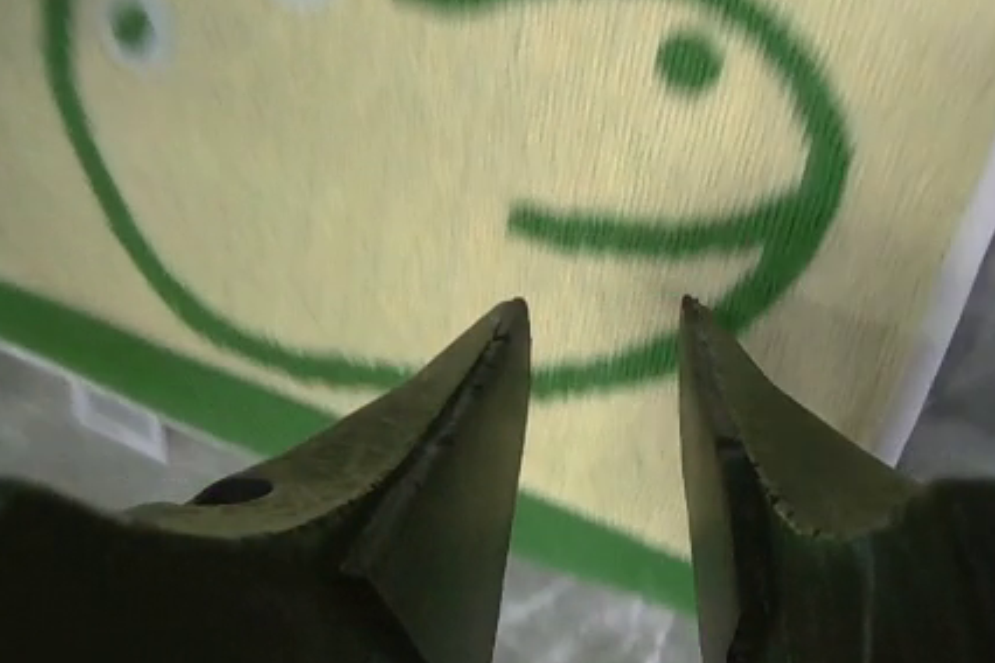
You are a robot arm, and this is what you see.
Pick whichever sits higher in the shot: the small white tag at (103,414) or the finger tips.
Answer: The finger tips.
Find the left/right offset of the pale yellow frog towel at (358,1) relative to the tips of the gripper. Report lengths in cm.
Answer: Left by 4.8cm.
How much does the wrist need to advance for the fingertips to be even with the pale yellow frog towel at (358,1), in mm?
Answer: Roughly 61mm.
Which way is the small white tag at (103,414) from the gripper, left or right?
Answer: Left.
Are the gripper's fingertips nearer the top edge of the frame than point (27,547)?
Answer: Yes.
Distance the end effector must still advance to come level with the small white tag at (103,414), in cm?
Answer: Roughly 3.3cm.
